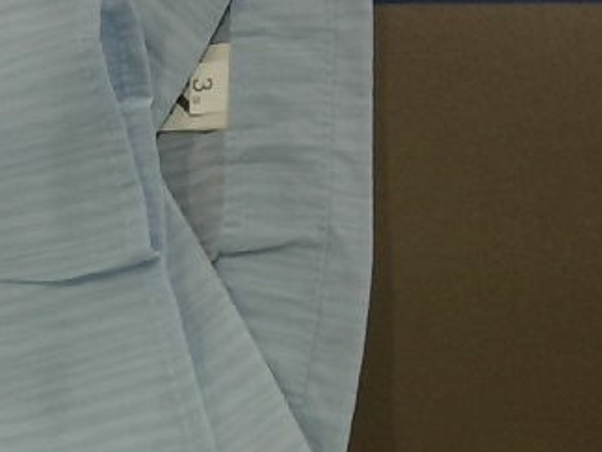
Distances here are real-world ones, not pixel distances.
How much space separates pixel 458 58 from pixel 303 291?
7.6 cm

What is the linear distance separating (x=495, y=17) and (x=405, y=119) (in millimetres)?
36

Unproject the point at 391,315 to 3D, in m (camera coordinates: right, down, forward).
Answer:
(0.024, 0.024, 0.239)

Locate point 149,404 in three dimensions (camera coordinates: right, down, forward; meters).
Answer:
(-0.043, 0.051, 0.240)

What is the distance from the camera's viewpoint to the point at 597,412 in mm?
232

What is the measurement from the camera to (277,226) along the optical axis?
0.793ft

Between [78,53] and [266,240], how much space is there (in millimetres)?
80

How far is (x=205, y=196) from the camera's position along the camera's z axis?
0.806 ft

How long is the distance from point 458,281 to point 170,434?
90mm

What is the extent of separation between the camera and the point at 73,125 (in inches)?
9.87

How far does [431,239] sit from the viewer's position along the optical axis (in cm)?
24.0

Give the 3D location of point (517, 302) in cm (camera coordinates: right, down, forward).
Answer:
(5.7, 2.0, 23.6)

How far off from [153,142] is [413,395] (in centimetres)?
10.2

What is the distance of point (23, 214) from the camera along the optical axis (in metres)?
0.251

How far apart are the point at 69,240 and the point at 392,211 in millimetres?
94

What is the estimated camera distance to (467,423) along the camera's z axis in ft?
0.769

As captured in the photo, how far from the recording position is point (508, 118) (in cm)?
24.0

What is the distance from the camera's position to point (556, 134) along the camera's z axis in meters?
0.239
